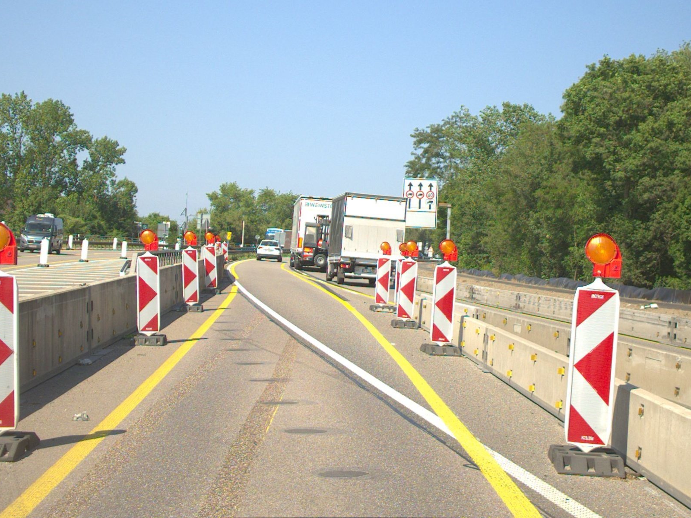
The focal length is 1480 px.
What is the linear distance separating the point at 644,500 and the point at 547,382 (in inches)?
206

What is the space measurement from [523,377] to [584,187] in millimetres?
58529

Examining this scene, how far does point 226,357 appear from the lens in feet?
58.0

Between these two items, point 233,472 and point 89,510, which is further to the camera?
point 233,472

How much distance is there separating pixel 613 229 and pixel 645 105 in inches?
225

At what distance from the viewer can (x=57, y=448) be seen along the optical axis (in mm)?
10260

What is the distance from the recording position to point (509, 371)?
16.5 m

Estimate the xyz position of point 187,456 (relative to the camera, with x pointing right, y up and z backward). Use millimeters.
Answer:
(-1052, -1305, -9863)

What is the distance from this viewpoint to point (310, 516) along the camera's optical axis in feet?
25.5

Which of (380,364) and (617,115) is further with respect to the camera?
(617,115)

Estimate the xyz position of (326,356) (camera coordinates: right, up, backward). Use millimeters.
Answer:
(-225, -1166, -17823)

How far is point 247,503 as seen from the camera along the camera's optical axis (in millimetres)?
8272

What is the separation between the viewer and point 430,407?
42.7 ft

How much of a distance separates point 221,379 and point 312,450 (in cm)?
491

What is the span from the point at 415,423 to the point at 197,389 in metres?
3.10

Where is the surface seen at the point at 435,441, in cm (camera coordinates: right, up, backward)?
(65, -131, -1073)

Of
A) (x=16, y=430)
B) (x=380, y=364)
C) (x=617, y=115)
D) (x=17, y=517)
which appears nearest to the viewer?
(x=17, y=517)

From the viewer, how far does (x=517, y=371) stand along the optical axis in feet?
50.1

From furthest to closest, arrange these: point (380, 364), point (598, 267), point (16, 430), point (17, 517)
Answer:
point (598, 267)
point (380, 364)
point (16, 430)
point (17, 517)

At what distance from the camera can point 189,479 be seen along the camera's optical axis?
29.4 feet

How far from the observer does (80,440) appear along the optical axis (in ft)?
35.1

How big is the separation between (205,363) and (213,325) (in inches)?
266

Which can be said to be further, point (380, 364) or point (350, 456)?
point (380, 364)
